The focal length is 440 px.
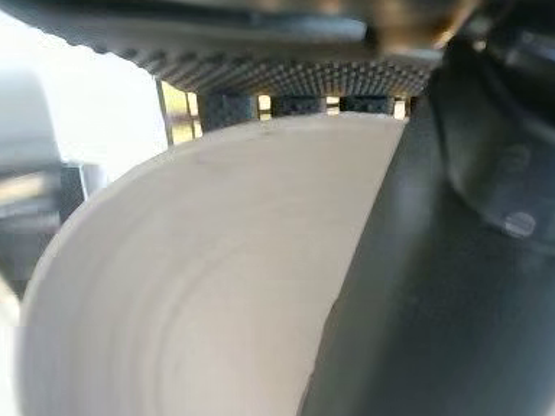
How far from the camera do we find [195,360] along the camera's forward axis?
0.505ft

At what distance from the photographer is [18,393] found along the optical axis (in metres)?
0.148

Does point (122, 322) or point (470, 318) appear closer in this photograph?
point (470, 318)

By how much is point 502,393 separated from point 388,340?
0.063 ft

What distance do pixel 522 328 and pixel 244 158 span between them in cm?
6.8

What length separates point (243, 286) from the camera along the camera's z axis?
0.138 meters

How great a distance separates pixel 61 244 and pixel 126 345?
0.040m

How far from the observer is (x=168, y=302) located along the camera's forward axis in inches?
5.75

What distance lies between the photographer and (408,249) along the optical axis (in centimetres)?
6.2

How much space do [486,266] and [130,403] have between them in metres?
0.143

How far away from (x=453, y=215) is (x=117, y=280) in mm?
112

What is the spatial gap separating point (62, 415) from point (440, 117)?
0.154m

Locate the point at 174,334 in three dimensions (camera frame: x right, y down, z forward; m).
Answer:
(-0.033, 0.042, 0.152)

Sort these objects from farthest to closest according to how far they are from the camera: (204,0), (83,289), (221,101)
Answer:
(83,289) > (221,101) > (204,0)

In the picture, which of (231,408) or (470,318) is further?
(231,408)

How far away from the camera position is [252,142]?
0.324 feet

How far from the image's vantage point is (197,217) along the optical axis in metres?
0.124

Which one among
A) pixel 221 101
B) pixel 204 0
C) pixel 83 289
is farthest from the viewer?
pixel 83 289

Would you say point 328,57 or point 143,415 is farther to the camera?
point 143,415

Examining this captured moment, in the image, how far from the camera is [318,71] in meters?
0.068

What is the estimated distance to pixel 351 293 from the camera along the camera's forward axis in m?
0.072

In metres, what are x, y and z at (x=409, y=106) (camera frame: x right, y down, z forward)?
(0.027, -0.021, 0.087)

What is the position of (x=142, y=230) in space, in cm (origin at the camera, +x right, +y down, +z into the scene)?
(-3.6, 0.6, 13.0)
